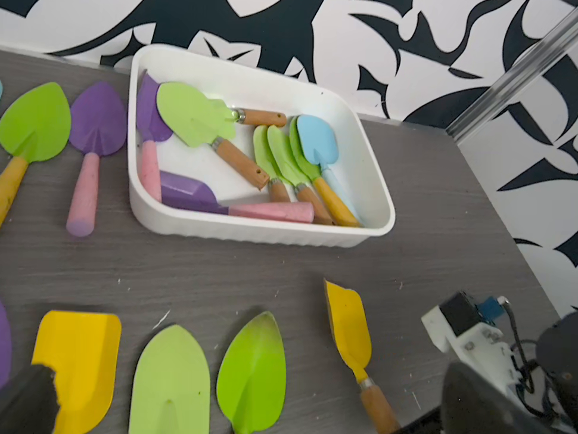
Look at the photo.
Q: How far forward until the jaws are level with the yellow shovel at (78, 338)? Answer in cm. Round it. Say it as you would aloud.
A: eighteen centimetres
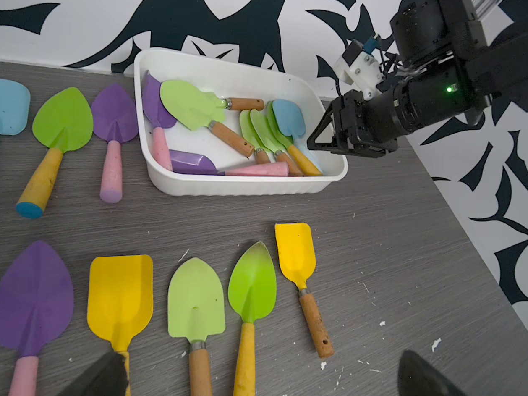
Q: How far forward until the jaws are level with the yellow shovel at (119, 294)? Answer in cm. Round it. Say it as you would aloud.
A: eighteen centimetres
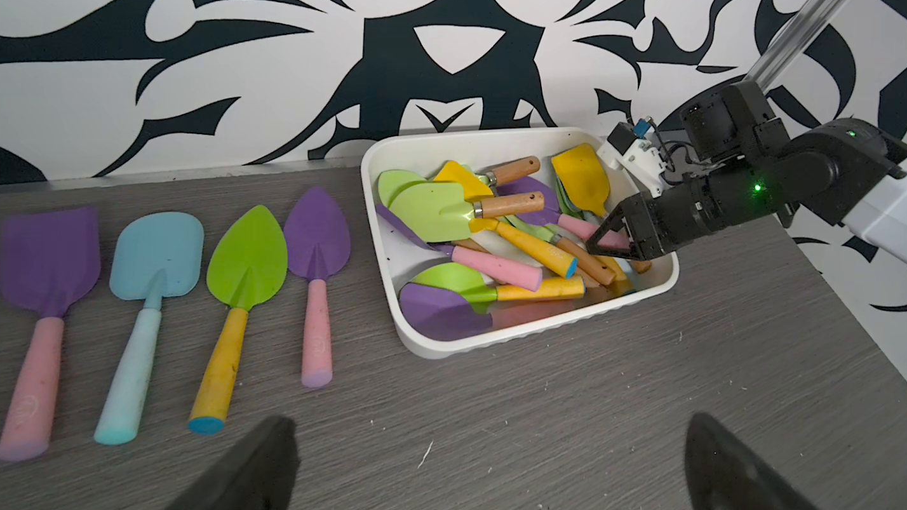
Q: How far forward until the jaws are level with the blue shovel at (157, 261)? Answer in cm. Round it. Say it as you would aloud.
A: twenty-eight centimetres
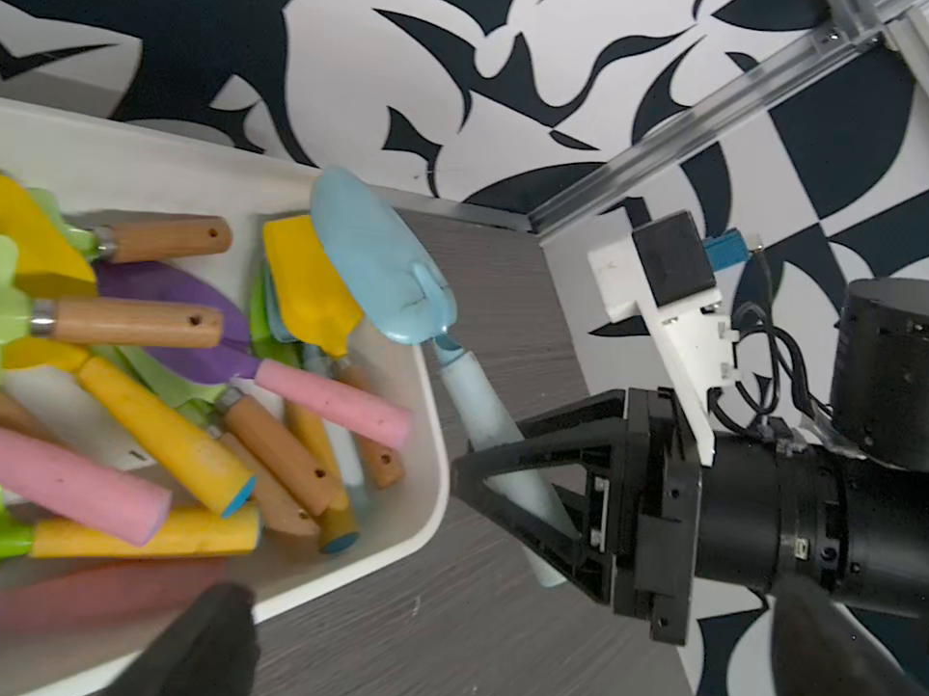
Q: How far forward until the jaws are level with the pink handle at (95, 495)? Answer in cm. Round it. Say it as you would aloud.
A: fifteen centimetres
